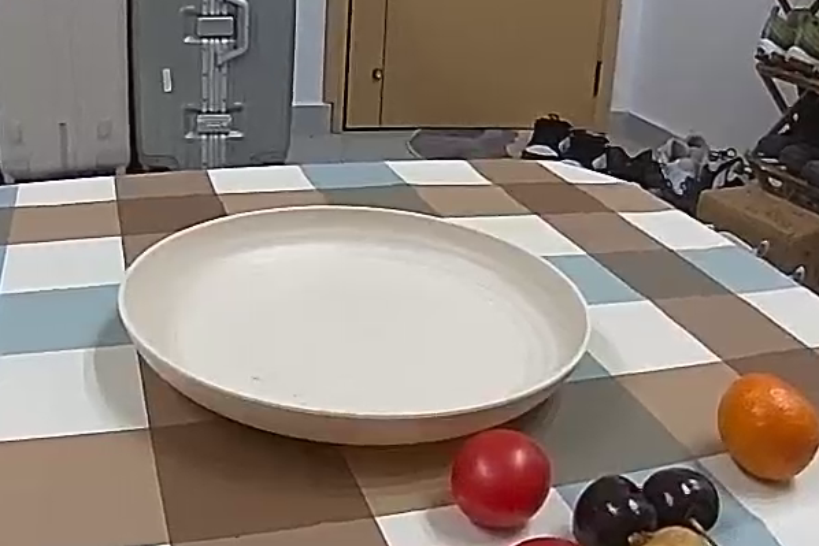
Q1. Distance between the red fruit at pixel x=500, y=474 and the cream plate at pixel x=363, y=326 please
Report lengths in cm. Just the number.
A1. 14.7

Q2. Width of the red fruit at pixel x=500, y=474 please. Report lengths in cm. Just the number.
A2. 3.6

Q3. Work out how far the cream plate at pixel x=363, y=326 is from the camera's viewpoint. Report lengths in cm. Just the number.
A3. 42.2

